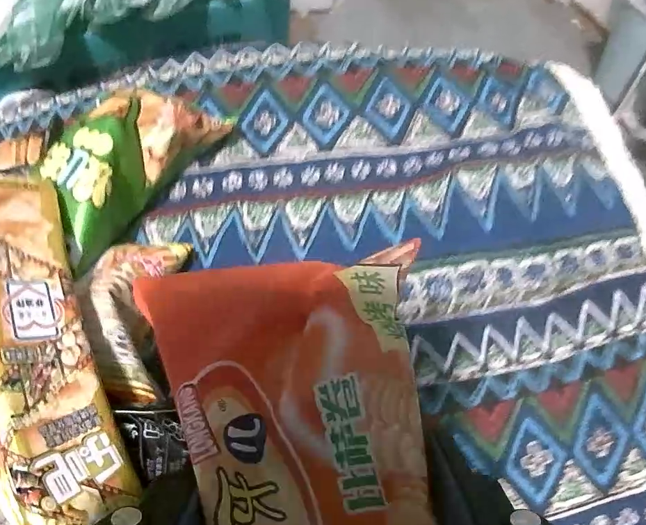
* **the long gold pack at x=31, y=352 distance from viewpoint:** 4.6 inches
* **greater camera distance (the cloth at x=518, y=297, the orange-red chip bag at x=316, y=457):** The cloth
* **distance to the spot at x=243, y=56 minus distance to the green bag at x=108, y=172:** 3.2 inches
